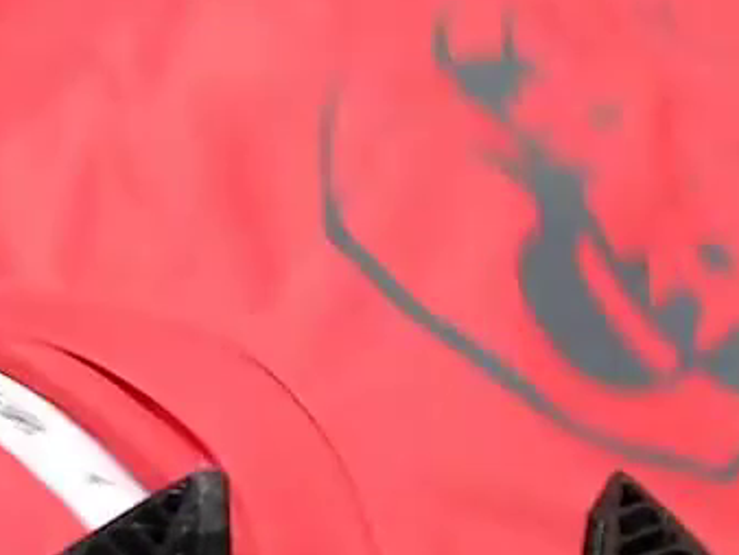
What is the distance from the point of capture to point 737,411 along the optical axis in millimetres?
225

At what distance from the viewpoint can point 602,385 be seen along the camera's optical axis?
230 mm

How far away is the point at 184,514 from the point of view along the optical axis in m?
0.12

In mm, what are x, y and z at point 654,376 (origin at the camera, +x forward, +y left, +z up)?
(231, -64, -23)

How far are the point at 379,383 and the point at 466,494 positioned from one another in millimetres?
33

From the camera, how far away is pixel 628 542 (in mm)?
113

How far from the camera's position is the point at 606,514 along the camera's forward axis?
120mm

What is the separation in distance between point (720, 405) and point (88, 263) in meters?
0.15

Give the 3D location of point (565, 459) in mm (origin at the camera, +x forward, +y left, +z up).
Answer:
(216, -42, -39)

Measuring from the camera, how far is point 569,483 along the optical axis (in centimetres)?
21.1

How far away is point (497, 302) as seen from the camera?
24.2 cm

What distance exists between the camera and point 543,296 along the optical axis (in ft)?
0.80

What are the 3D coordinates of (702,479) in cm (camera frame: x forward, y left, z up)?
(21.3, -6.9, -4.2)

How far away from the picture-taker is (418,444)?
215 mm
